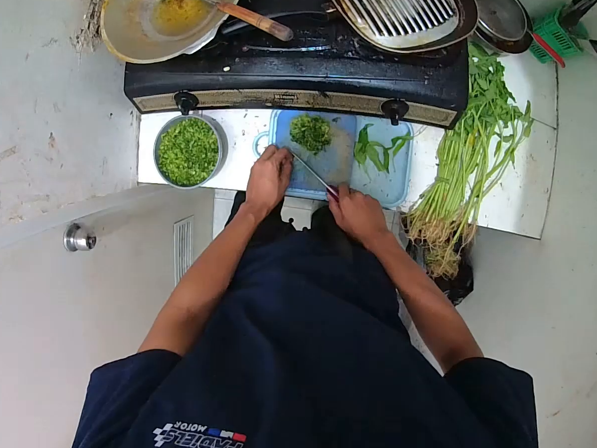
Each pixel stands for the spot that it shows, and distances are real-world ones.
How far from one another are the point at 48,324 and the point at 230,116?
0.700m

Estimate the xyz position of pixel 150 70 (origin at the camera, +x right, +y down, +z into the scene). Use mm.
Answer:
(-298, -324, 525)

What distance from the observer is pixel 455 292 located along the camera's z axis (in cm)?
103.7

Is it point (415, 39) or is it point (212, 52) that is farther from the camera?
point (212, 52)

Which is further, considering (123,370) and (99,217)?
(99,217)

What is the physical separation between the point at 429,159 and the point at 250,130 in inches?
16.26

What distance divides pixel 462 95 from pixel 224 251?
530mm

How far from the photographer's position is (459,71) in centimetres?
48.3

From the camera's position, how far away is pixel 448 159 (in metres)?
0.614

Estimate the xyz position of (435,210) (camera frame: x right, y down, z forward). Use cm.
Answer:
(30.7, -3.4, 63.8)

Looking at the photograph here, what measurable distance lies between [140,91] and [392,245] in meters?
0.600

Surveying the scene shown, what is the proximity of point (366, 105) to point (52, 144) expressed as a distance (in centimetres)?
60.3

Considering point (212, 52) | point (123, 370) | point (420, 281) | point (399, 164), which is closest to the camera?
point (123, 370)

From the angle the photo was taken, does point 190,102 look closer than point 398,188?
Yes

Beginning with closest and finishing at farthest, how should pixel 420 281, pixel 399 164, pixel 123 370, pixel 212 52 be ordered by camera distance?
pixel 123 370, pixel 420 281, pixel 212 52, pixel 399 164

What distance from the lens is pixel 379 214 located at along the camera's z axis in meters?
0.562

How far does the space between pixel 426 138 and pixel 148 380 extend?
0.685 meters

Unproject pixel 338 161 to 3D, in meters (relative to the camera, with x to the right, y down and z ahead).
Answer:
(0.085, -0.132, 0.635)

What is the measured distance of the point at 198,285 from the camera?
1.346ft

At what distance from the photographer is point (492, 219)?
65.4 centimetres

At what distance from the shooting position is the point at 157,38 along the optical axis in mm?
458

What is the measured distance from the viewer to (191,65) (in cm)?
52.2

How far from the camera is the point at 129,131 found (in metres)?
0.649
